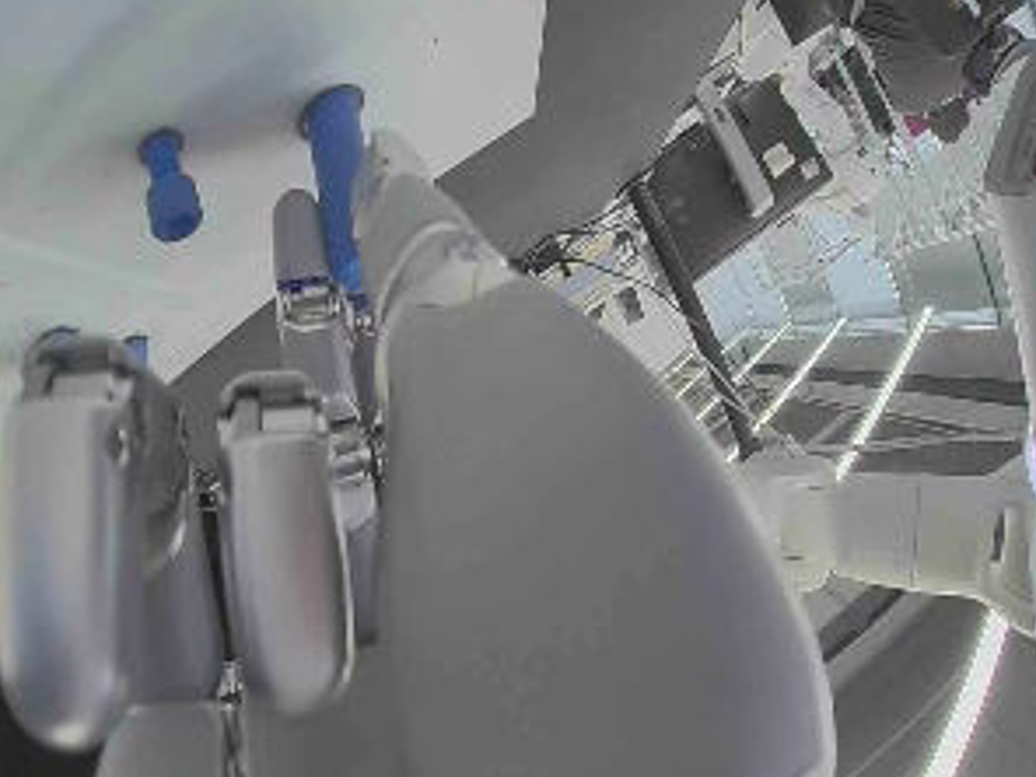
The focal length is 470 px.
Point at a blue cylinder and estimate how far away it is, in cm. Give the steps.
Pixel: (169, 197)
Edges: (158, 131), (180, 241)
Apparent size = sqrt((180 - 158)^2 + (241 - 131)^2) = 112 px
Physical size ≈ 2.4 cm
Distance from the camera = focal length * physical size / apparent size = 470 * 2.4 / 112 = 10.1 cm
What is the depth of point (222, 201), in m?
0.139
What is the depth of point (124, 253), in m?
0.122
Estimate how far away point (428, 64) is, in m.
0.151
